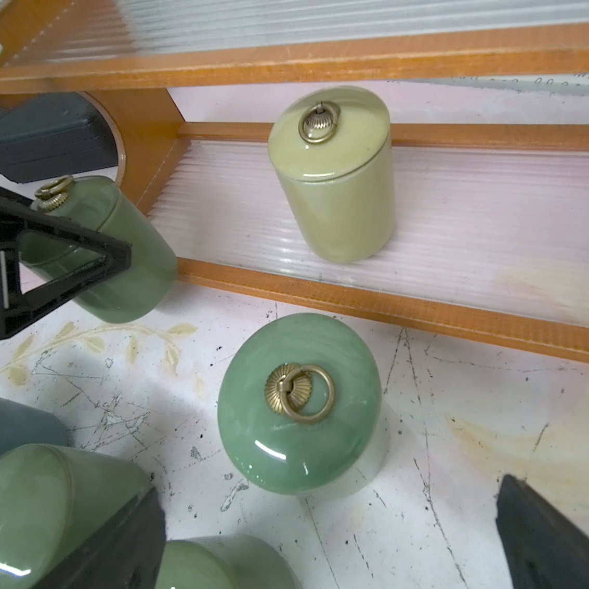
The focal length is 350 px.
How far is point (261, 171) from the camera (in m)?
0.359
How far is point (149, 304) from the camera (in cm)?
26.6
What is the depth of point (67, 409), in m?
0.293
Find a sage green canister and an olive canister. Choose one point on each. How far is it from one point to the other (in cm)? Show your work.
Sage green canister: at (43, 497), depth ≈ 17.3 cm
Olive canister: at (330, 135), depth ≈ 20.2 cm
Difference in the image plane ≈ 23.0 cm
Depth difference = 20.2 − 17.3 = 2.9 cm
Straight-line distance = √(difference in the image plane² + depth difference²) = √(23.0² + 2.9²) = 23.2 cm
